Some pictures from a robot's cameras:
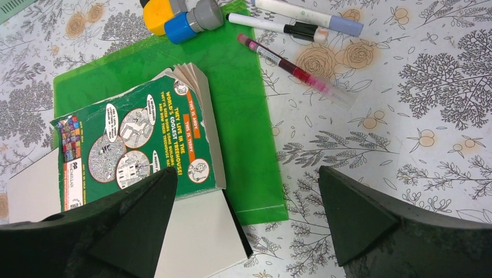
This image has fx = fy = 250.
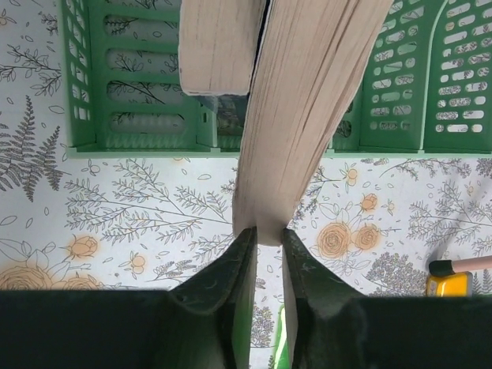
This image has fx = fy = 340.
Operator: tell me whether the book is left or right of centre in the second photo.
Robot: right
